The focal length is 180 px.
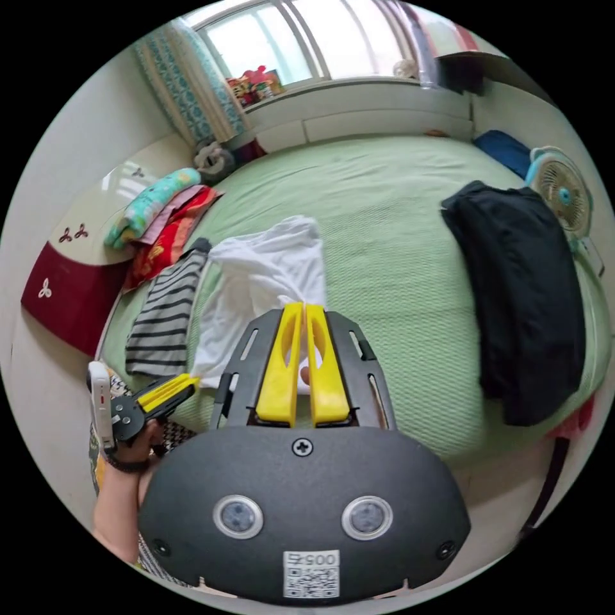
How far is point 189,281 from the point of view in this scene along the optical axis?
354 millimetres

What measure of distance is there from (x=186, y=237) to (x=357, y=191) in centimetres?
66.3

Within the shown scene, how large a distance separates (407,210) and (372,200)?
0.302 ft

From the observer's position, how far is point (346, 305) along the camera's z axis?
0.895ft

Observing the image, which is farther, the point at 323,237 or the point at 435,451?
the point at 323,237

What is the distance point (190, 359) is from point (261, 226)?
14.75 inches

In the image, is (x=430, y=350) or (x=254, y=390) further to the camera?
(x=430, y=350)

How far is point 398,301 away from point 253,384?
0.802 feet

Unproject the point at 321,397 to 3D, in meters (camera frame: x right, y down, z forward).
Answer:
(0.005, 0.033, 0.065)

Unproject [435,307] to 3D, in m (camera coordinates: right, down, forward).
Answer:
(0.187, -0.007, 0.225)

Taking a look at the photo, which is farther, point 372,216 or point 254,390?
point 372,216

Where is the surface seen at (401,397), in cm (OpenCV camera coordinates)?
(11.5, 10.6, 19.1)

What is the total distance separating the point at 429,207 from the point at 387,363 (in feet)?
1.194

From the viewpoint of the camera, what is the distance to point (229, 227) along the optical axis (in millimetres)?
516

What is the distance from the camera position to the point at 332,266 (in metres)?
0.317

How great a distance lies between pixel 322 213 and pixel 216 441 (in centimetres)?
45.5

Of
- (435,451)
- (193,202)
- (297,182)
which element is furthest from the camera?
(193,202)

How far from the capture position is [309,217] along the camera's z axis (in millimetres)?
403

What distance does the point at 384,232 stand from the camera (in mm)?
318

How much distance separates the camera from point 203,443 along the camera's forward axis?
4.2 cm

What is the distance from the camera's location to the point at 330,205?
16.03 inches

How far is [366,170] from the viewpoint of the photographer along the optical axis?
493 millimetres

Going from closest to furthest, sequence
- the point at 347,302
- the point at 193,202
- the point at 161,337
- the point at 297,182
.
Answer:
the point at 347,302 < the point at 161,337 < the point at 297,182 < the point at 193,202
